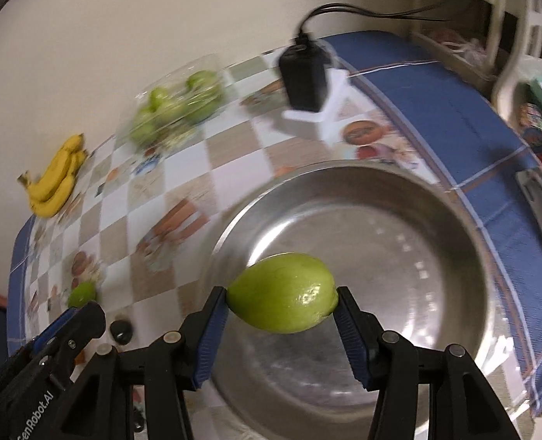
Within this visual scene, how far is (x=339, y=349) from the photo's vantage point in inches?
6.22

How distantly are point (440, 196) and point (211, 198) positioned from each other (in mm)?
220

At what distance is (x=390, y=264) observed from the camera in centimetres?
17.4

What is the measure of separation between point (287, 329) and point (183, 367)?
0.161 ft

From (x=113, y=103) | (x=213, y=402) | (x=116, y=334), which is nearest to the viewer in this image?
(x=213, y=402)

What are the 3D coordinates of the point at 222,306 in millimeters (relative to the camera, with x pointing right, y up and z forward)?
(-23, -39, 102)

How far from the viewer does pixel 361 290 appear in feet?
0.567

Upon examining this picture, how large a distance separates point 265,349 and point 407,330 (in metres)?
0.115

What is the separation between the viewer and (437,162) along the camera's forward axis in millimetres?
199

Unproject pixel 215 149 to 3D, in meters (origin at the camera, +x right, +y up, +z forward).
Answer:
(-0.069, 0.088, 0.282)

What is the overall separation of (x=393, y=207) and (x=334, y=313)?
123 mm

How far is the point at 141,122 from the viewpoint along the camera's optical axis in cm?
28.2

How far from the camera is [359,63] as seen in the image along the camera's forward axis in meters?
0.300

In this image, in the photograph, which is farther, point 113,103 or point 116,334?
point 113,103

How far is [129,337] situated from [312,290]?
21.7cm

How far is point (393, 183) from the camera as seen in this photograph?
17.8cm

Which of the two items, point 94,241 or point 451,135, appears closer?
point 451,135

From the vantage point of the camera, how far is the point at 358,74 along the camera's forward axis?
0.287m

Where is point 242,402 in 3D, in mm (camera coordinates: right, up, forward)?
(-21, -130, 133)

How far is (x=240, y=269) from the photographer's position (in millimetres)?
205

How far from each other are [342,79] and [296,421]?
34.8 centimetres

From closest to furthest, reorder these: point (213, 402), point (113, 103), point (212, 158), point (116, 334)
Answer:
point (213, 402), point (116, 334), point (212, 158), point (113, 103)

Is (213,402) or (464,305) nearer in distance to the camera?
(464,305)
